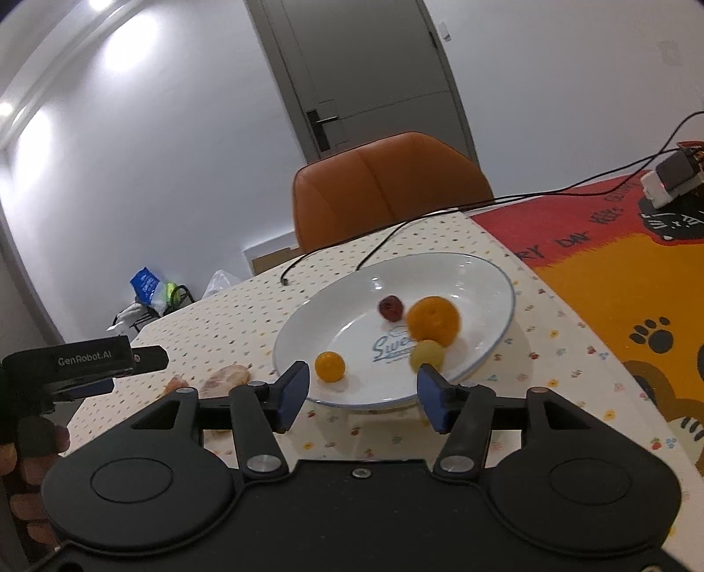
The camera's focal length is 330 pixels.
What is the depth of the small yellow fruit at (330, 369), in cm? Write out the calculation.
Physical span ≈ 2.5 cm
Edge pixels: (330, 351), (330, 382)
Apparent span = 382 − 351 = 31 px
Depth = focal length × physical span / apparent span = 330 × 2.5 / 31 = 26.6 cm
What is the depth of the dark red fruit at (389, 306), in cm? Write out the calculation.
Physical span ≈ 2.5 cm
Edge pixels: (383, 298), (400, 320)
Apparent span = √((400 − 383)² + (320 − 298)²) = 28 px
Depth = focal length × physical span / apparent span = 330 × 2.5 / 28 = 29.5 cm
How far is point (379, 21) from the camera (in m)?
1.268
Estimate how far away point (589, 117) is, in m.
0.640
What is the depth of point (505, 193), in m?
1.424
